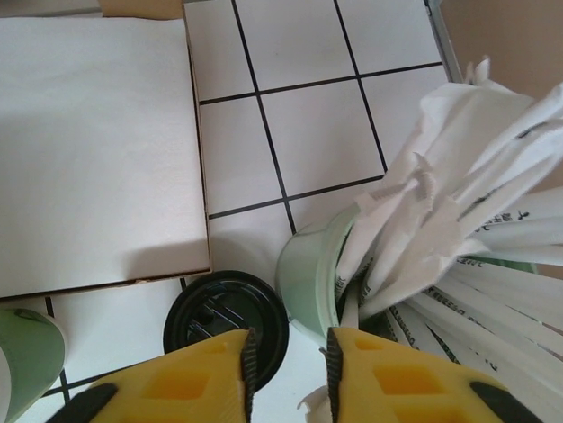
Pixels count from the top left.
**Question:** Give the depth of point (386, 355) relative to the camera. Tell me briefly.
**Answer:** Somewhere near 0.073 m.

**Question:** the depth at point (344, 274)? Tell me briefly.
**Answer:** Depth: 0.143 m.

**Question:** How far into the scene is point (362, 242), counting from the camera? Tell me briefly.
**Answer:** Roughly 0.124 m from the viewpoint.

